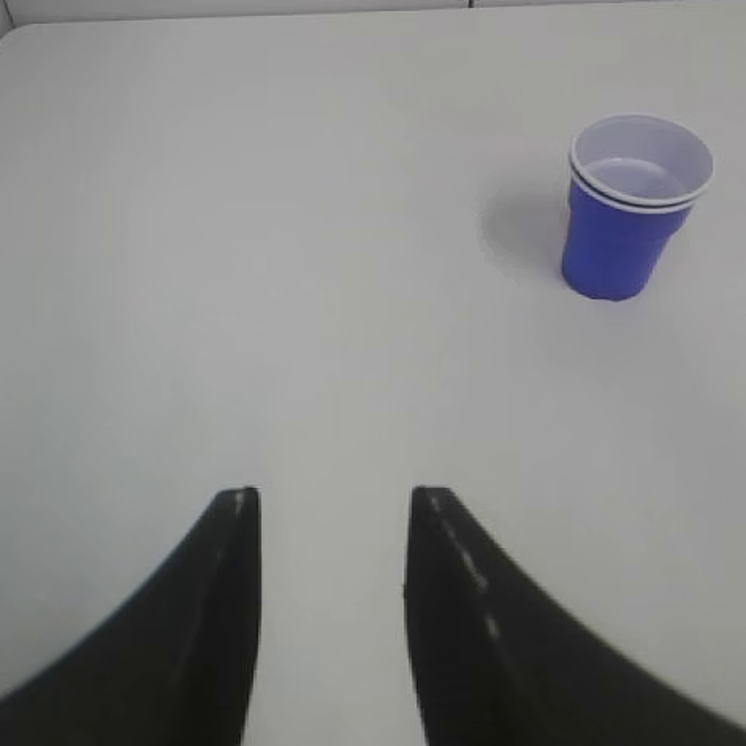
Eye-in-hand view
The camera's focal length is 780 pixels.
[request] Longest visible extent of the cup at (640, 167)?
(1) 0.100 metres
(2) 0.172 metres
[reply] (1) 0.100 metres
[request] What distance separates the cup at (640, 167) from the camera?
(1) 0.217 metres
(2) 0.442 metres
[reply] (2) 0.442 metres
